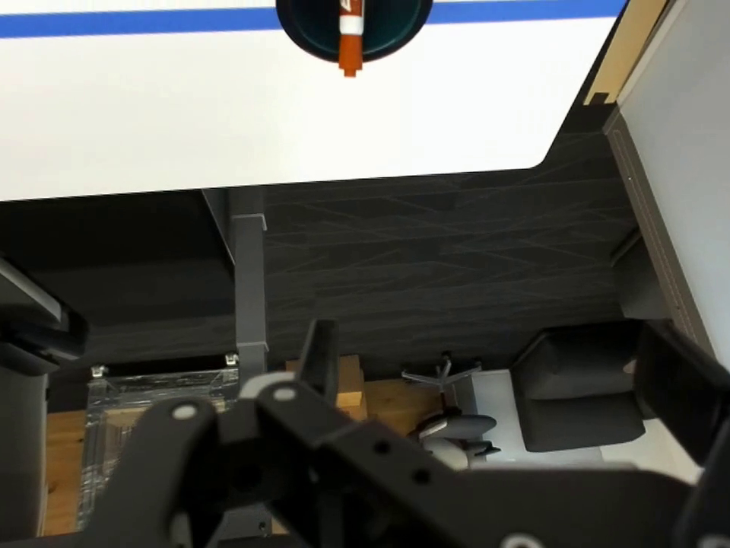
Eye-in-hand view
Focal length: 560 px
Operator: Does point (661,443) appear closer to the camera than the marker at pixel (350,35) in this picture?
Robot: Nope
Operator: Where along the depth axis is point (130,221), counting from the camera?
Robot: About 40.9 inches
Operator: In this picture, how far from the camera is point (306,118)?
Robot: About 23.7 inches
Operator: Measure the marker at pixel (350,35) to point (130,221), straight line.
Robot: About 30.6 inches
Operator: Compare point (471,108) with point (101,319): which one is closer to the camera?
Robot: Point (471,108)
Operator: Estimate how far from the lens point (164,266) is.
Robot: About 47.4 inches
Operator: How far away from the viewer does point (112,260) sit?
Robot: About 45.8 inches
